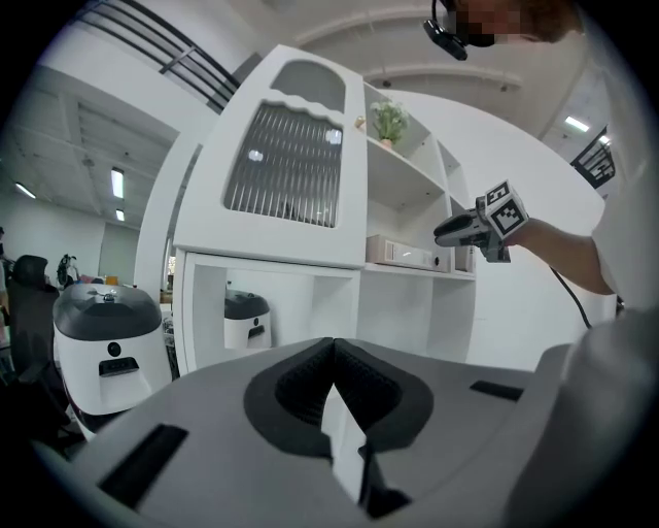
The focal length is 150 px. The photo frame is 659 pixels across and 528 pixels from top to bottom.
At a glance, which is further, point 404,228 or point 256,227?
point 404,228

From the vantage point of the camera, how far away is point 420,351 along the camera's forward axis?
31.00 inches

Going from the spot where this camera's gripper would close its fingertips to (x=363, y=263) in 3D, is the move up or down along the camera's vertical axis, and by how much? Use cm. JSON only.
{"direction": "up", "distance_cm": 5.1}

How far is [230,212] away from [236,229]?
0.084 ft

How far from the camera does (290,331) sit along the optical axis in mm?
1168

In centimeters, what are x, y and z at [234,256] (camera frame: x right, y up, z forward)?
(-13.7, 0.8, 19.8)

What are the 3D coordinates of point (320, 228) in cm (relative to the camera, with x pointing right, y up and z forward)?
(-1.7, 5.4, 24.4)

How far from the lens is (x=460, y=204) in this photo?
0.535 meters

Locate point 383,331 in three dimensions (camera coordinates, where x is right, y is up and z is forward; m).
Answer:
(0.242, -0.324, 0.673)

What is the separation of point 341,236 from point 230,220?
171mm

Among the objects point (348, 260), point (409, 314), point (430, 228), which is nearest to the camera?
point (348, 260)

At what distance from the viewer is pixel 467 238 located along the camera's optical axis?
256 millimetres

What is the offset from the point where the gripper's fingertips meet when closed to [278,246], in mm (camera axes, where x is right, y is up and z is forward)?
(-84, 75, 105)

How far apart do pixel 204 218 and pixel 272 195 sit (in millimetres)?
104

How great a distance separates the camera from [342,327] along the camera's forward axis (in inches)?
11.79

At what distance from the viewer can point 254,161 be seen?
8.32 inches

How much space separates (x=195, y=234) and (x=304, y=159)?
21.4 cm

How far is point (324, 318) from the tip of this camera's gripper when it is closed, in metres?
0.285

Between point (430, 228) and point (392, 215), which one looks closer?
point (430, 228)

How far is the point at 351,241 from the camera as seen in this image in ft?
0.873

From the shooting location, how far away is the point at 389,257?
310mm

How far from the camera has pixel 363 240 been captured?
27.7 centimetres

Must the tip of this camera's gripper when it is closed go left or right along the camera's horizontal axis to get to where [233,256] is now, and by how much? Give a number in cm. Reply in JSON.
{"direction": "left", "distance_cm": 14.6}

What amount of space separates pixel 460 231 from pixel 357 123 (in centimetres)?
33.0

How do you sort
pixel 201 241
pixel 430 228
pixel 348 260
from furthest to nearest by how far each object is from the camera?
pixel 430 228 > pixel 348 260 > pixel 201 241

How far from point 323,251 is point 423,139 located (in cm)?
76.8

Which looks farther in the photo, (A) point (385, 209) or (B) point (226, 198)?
(A) point (385, 209)
